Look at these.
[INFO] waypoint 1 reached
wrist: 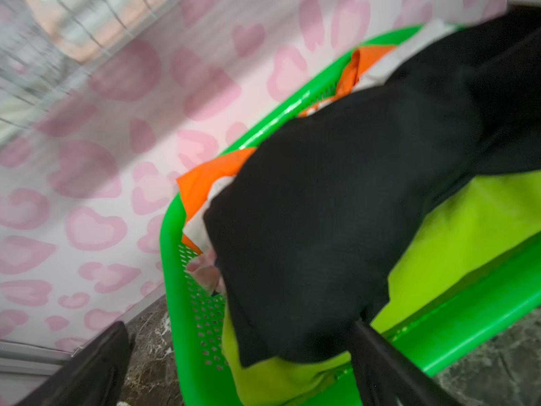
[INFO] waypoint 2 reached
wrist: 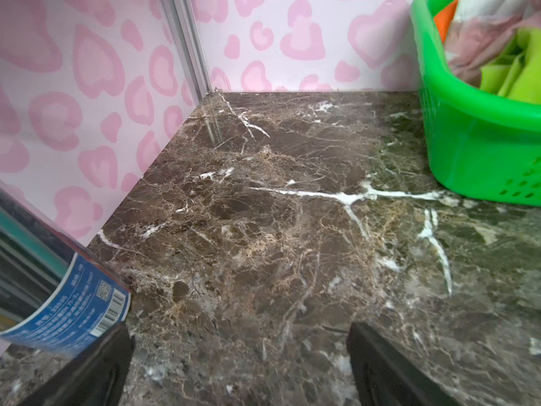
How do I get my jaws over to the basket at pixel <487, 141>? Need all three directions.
17.3 cm right, 5.2 cm up, 10.0 cm forward
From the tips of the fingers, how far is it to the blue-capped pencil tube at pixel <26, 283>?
about 13.2 cm
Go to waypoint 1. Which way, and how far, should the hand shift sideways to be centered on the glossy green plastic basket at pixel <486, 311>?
12.2 cm right
